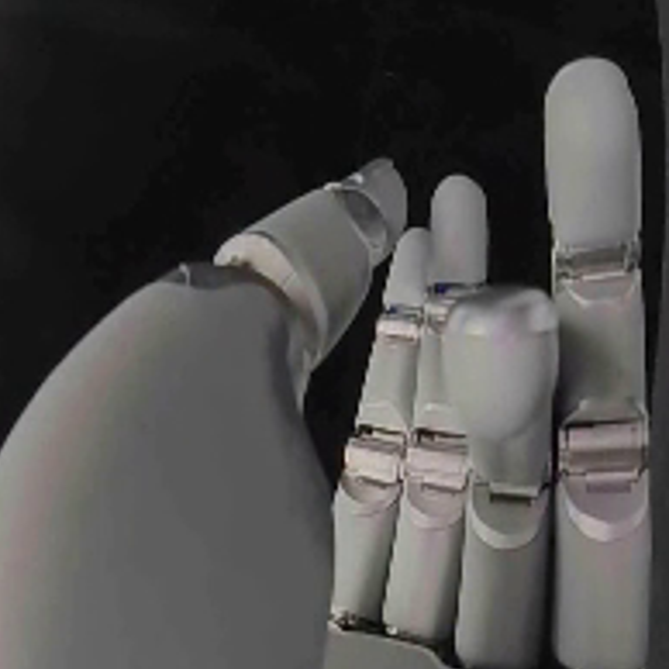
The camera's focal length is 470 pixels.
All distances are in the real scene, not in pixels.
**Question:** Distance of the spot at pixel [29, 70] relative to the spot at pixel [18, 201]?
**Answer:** 0.290 m

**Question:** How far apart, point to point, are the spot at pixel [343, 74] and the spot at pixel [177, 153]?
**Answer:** 0.272 m

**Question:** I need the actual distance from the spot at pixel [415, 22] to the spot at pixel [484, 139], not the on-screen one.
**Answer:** 0.189 m

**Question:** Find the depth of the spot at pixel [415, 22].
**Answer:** 0.636 m

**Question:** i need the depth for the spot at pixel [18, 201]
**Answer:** 0.756 m

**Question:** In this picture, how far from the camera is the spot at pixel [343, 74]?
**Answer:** 0.649 m

